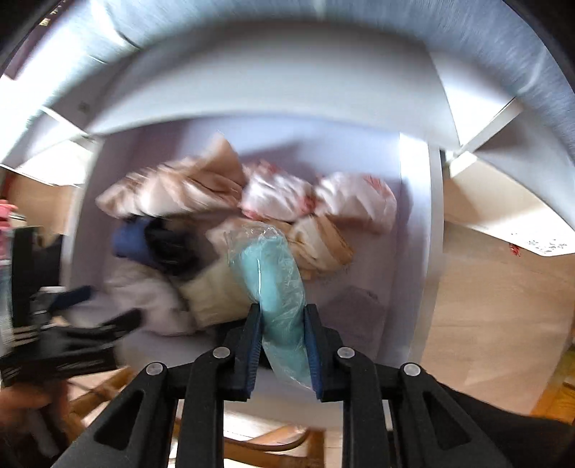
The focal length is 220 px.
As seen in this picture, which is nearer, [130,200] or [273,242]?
[273,242]

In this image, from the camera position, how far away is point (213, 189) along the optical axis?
0.22m

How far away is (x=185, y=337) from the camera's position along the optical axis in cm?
19.5

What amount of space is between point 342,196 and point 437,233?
0.345 feet

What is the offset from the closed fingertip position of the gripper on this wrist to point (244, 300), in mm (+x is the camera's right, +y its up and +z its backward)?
(-34, -7, -59)

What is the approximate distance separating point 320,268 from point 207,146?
0.22m

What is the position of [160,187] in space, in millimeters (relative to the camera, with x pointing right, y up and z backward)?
(-128, 67, -204)

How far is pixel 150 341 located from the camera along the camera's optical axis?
17.6 centimetres

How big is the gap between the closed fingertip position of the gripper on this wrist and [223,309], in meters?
0.08

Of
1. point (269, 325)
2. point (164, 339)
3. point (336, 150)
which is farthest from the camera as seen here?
point (336, 150)

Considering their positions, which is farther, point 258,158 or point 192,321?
point 258,158

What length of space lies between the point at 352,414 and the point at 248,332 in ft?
0.19

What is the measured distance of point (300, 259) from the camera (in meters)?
0.21

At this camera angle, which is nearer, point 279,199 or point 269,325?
point 269,325

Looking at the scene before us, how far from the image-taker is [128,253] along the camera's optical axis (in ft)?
0.61

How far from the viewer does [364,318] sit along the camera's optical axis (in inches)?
9.43

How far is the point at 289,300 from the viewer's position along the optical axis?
0.367 ft

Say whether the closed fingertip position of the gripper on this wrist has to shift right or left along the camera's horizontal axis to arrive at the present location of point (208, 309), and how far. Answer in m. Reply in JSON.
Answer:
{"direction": "left", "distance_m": 0.068}

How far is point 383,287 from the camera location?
0.24 meters

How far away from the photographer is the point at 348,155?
0.25m

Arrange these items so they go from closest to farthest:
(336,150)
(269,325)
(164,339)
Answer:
(269,325)
(164,339)
(336,150)

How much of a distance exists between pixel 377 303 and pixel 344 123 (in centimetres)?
23.9

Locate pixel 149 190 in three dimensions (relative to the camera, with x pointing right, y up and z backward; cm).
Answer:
(-14.3, 6.4, -20.3)

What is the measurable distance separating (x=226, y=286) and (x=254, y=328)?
0.10m

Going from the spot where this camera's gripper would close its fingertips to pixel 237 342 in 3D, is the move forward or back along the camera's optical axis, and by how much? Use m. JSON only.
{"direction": "back", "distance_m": 0.042}

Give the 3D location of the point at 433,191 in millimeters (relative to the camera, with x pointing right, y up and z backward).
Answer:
(153, 59, -182)

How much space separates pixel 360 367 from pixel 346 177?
199mm
